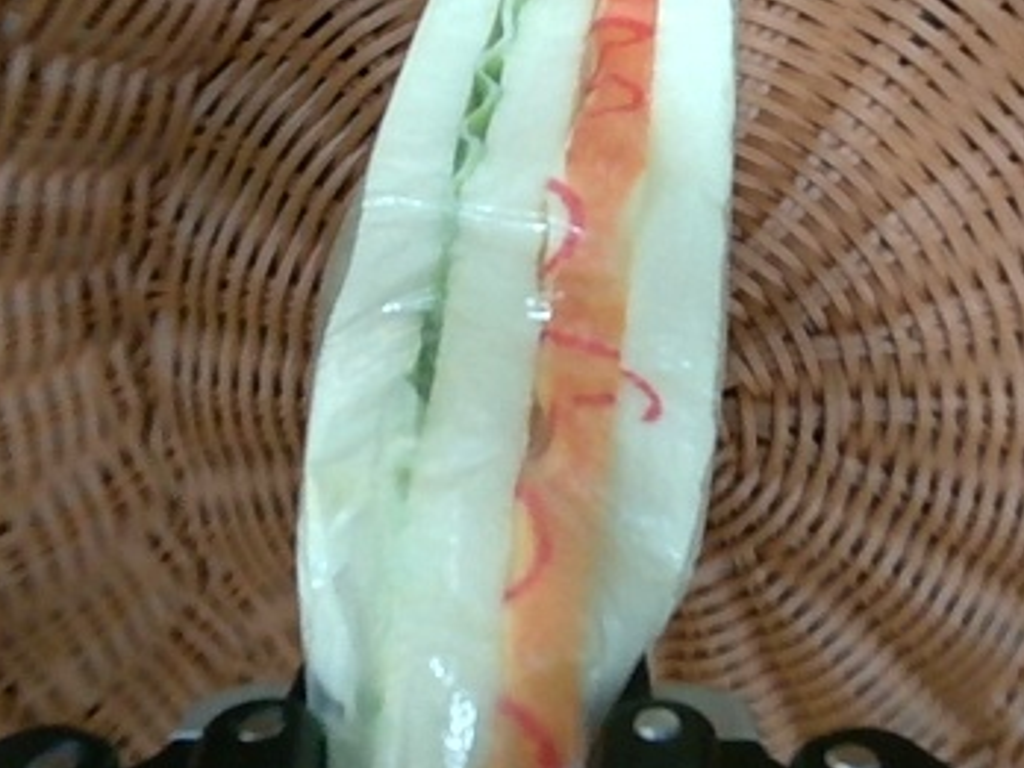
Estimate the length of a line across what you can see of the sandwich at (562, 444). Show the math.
Physical size ≈ 5.2 cm
Opposite edges: (307, 423), (714, 458)
Apparent size = √((714 − 307)² + (458 − 423)²) = 409 px
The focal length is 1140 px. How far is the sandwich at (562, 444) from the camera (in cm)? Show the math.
Distance = focal length × physical size / apparent size = 1140 × 5.2 / 409 = 14.5 cm
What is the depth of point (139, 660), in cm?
24.7
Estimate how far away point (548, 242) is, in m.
0.15
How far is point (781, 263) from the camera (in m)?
0.23
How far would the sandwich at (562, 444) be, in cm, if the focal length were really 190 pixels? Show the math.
Distance = focal length × physical size / apparent size = 190 × 5.2 / 409 = 2.4 cm
